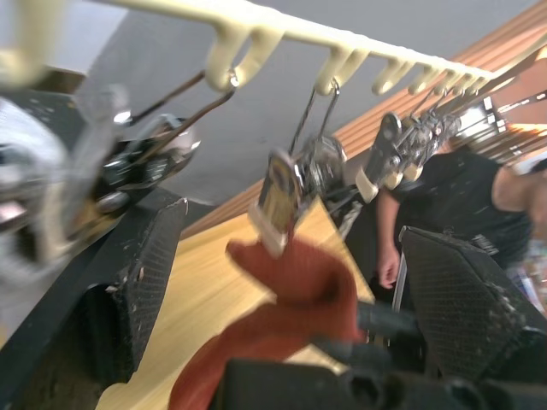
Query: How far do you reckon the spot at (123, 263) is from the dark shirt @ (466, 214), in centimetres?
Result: 106.5 centimetres
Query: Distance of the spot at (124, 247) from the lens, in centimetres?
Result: 6.9 centimetres
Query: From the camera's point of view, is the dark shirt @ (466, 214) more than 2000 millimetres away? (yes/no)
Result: No
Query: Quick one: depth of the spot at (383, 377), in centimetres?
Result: 5.8 centimetres
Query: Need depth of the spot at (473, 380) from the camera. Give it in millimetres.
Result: 72 millimetres
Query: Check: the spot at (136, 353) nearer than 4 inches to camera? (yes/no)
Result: Yes
